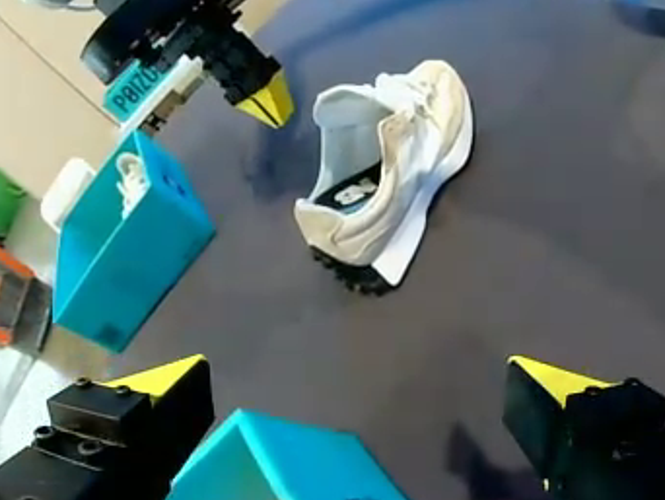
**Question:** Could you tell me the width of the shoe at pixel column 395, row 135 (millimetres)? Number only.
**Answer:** 135

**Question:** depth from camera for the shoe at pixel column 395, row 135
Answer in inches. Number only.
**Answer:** 14.8

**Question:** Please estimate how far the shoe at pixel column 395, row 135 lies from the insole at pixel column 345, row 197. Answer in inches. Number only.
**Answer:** 3.1

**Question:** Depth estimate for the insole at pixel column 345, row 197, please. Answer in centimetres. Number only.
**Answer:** 39.8

